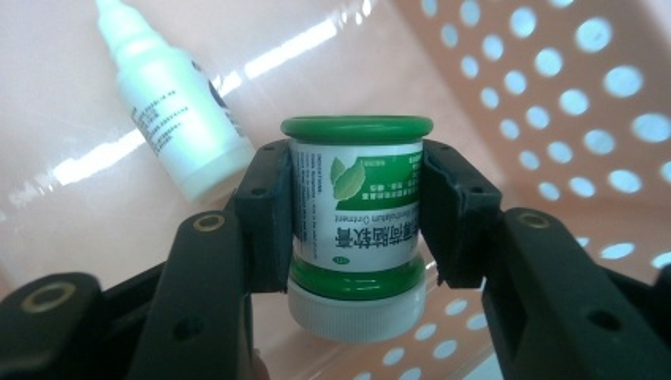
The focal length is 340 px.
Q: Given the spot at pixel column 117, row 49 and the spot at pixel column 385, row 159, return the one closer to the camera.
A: the spot at pixel column 385, row 159
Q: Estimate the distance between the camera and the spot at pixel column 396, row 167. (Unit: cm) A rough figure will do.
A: around 8 centimeters
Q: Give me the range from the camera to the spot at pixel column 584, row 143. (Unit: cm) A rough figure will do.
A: around 11 centimeters
